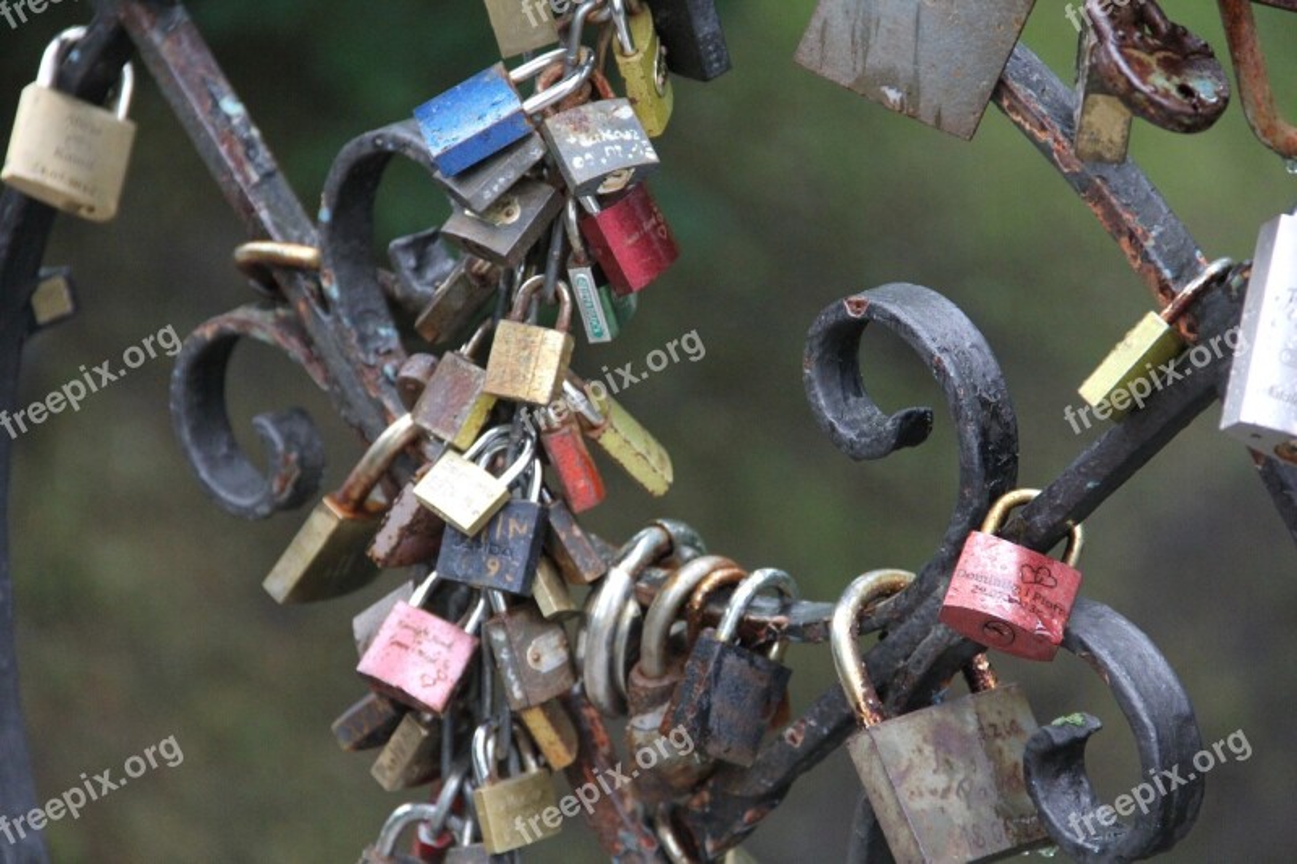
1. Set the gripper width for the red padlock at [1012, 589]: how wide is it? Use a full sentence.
The width across the red padlock at [1012, 589] works out to 1.5 in.
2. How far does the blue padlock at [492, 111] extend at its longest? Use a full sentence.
At full length, the blue padlock at [492, 111] measures close to 2.3 in.
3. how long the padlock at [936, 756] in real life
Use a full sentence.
Based on the photo, the length of the padlock at [936, 756] is estimated at 3.5 in.
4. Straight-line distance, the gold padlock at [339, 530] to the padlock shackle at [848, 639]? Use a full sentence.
The gold padlock at [339, 530] and the padlock shackle at [848, 639] sit about 9.1 in from each other.
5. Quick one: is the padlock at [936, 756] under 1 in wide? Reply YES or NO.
NO.
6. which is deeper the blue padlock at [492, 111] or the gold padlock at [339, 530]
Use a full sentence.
Between the blue padlock at [492, 111] and the gold padlock at [339, 530], the greater distance from the camera belongs to the gold padlock.
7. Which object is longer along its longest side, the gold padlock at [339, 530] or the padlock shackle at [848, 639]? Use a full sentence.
Out of the gold padlock at [339, 530] and the padlock shackle at [848, 639], the one that is bigger in person is the gold padlock.
